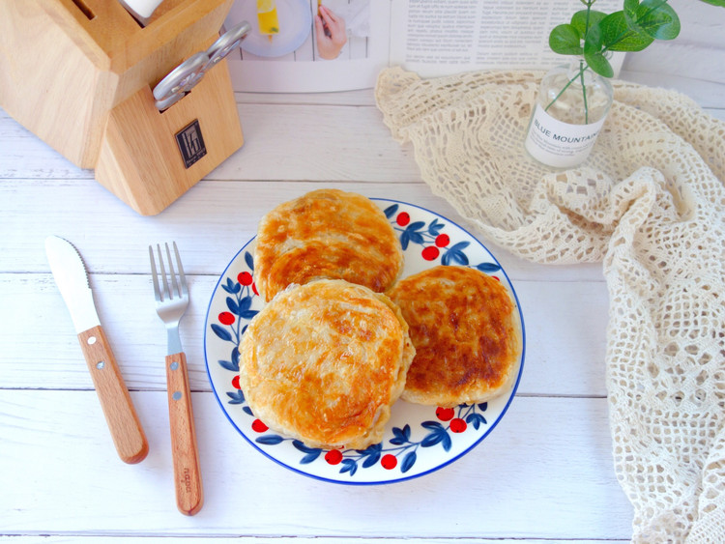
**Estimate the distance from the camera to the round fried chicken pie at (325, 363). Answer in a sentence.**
It's about 0.507 m away.

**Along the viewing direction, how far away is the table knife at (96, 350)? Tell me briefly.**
Close to 0.572 m.

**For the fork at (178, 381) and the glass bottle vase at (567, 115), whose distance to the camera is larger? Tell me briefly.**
Looks like the glass bottle vase.

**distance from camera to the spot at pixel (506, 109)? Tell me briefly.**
Approximately 0.692 m.

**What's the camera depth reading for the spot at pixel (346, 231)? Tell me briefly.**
0.573 m or so.

